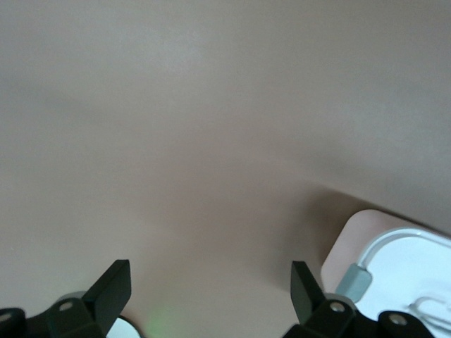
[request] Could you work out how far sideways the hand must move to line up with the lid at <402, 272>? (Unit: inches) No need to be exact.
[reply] Right 11 in
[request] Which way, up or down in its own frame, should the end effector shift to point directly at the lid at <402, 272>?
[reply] Down
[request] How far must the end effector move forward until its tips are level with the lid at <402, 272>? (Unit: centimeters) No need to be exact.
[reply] 24 cm
